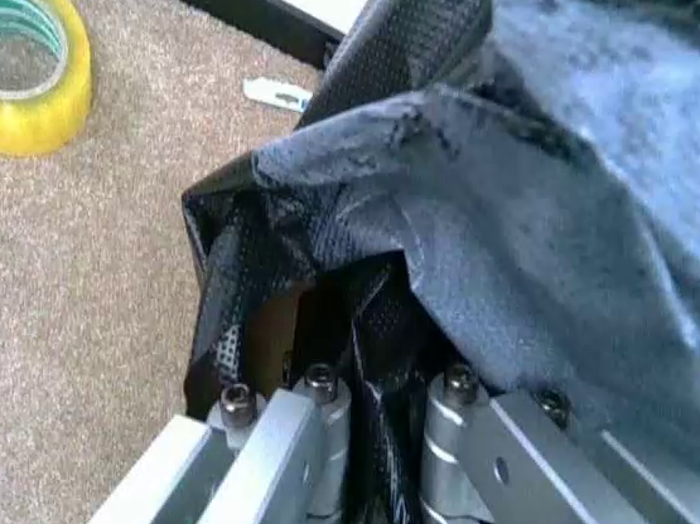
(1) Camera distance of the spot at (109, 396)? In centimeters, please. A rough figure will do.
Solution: 34cm
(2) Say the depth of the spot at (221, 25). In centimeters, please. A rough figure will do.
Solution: 49cm
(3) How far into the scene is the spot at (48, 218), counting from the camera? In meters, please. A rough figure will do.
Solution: 0.35m
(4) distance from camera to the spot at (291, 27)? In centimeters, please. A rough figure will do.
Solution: 49cm
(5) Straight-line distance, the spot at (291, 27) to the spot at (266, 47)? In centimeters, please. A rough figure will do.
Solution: 4cm
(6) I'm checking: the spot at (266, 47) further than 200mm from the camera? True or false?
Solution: true
